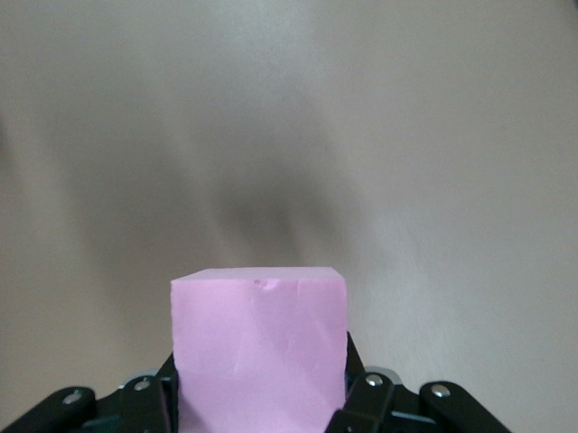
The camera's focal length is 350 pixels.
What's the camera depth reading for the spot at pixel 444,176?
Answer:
32.3 cm
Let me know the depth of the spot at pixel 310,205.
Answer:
34.0 cm
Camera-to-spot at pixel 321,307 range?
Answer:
12.0 cm
